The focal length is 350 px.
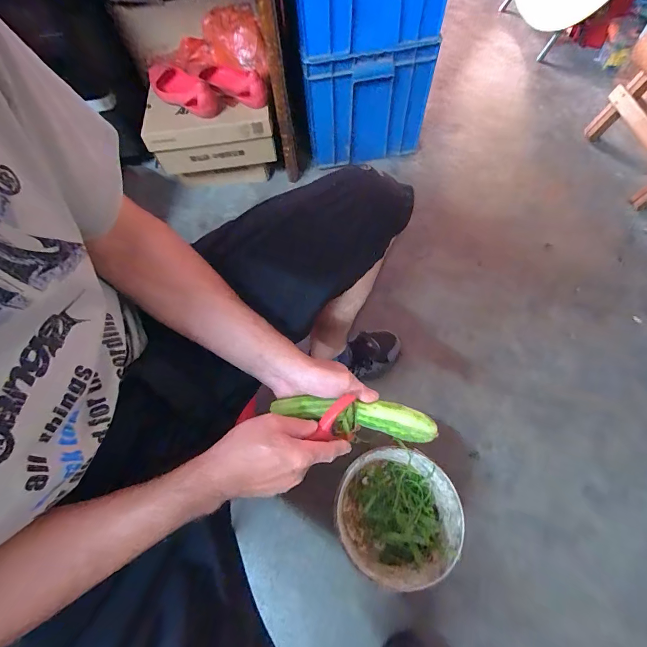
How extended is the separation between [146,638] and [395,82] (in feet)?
3.842

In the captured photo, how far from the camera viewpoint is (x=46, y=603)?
0.837 feet

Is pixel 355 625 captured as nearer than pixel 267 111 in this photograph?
Yes

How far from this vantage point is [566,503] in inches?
28.15

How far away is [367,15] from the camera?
2.623 ft

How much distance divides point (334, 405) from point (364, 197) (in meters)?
0.251

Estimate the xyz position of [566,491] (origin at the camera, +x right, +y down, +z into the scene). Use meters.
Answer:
(0.503, 0.347, 0.722)

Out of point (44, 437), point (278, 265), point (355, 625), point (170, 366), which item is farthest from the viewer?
point (355, 625)

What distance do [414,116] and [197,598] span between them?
47.47 inches

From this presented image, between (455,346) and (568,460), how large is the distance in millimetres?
330

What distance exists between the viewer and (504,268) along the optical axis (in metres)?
0.992

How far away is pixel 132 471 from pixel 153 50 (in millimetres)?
1238

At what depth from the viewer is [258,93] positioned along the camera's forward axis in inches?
36.42

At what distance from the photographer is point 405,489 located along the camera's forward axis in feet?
2.297

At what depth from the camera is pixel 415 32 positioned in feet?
2.793

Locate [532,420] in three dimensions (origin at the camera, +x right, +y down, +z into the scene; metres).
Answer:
(0.475, 0.220, 0.792)

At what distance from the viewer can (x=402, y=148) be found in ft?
3.696

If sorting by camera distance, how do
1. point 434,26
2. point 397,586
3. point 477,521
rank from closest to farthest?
1. point 397,586
2. point 477,521
3. point 434,26

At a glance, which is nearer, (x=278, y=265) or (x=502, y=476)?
(x=278, y=265)

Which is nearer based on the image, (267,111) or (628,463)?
(628,463)

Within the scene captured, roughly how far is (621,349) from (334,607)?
2.852 feet

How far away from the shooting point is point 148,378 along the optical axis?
0.358 metres

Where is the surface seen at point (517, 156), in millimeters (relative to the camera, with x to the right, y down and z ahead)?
(683, -587, 1228)
